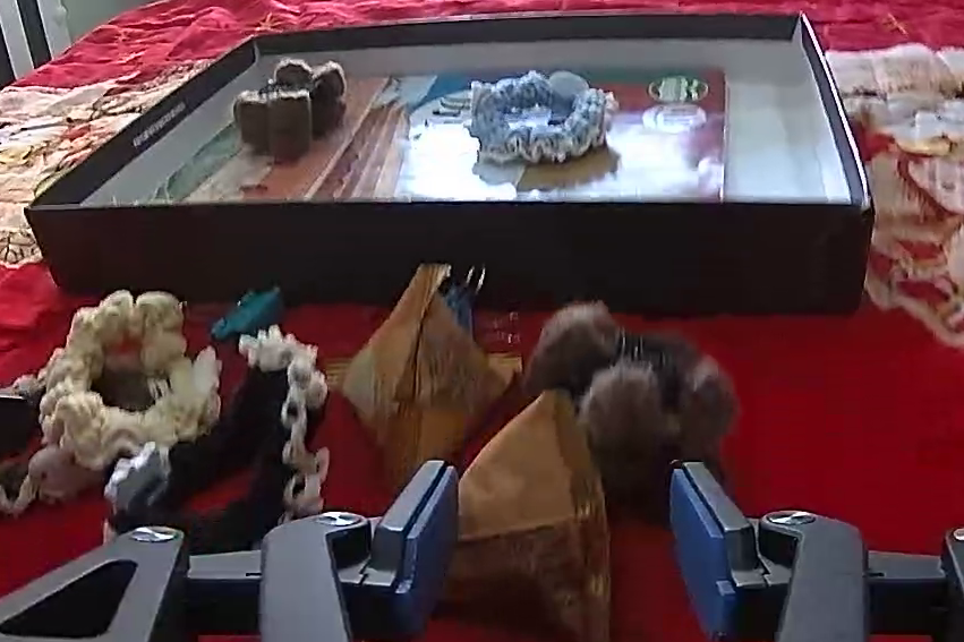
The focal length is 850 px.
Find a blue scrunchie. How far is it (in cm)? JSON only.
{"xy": [530, 117], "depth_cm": 38.1}
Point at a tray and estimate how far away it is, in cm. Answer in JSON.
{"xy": [355, 210], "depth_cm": 26.7}
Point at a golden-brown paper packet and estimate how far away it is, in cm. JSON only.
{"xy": [530, 562], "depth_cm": 16.3}
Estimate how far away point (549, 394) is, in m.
0.173
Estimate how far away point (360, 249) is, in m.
0.275
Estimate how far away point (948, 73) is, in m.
0.429
